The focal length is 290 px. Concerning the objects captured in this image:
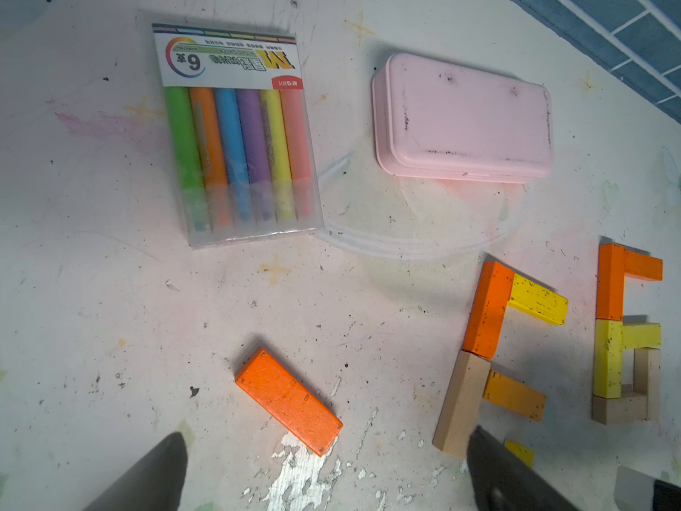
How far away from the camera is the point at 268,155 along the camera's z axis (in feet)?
0.703

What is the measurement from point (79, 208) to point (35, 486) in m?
0.159

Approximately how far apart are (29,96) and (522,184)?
1.392 feet

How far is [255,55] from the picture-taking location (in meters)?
0.210

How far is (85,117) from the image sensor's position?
179 millimetres

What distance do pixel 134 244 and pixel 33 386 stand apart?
0.315 ft

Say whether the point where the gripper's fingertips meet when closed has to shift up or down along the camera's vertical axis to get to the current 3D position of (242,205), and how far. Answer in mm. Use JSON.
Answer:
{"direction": "up", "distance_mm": 88}

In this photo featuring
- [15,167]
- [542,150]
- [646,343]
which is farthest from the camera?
[646,343]

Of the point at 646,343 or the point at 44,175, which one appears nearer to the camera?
the point at 44,175

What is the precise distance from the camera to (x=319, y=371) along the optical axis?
229 millimetres

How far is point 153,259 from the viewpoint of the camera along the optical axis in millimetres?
188

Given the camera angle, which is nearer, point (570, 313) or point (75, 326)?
point (75, 326)

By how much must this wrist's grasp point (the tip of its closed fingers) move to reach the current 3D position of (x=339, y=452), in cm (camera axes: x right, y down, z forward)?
(0.3, 9.9, 13.9)

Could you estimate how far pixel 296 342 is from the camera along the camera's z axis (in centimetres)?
22.3

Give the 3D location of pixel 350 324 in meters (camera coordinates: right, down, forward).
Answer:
(0.007, 0.056, 0.242)

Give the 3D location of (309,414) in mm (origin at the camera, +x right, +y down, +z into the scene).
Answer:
(-24, 113, 210)

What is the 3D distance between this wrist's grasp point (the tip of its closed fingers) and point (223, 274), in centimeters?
14.6

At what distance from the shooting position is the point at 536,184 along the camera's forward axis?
0.345m

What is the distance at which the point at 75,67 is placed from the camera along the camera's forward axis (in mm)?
179

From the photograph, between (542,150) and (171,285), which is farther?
(542,150)

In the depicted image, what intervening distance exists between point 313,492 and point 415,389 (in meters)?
0.118

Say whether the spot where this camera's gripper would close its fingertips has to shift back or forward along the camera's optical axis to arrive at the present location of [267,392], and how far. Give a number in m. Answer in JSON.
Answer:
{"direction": "forward", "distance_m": 0.107}

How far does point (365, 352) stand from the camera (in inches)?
9.70

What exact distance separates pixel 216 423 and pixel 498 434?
11.20 inches

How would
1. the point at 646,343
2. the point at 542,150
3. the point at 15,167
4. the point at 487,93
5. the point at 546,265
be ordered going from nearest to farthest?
the point at 15,167
the point at 487,93
the point at 542,150
the point at 546,265
the point at 646,343

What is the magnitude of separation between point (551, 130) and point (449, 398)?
27.4 cm

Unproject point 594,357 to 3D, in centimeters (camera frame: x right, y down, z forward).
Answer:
(31.8, 12.1, 36.9)
